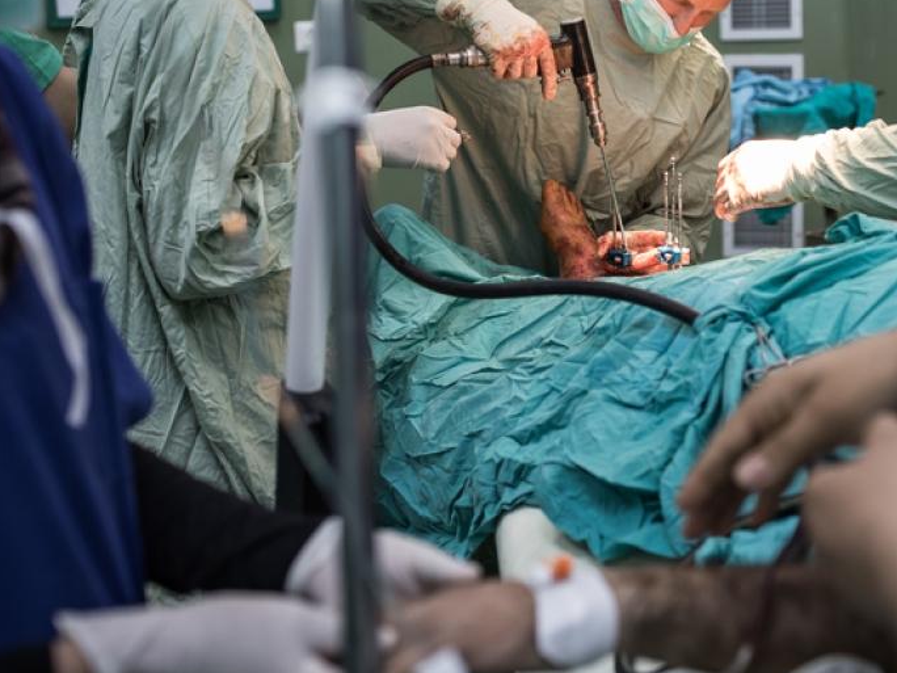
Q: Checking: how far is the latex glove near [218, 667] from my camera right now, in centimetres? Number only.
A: 128
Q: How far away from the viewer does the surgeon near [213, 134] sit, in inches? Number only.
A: 84
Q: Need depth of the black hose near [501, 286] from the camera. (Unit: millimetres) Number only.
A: 2289
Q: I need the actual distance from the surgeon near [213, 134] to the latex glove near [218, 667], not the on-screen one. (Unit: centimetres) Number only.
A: 96
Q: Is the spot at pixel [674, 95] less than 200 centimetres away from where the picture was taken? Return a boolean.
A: False
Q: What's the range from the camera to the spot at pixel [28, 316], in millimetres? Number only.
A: 1361
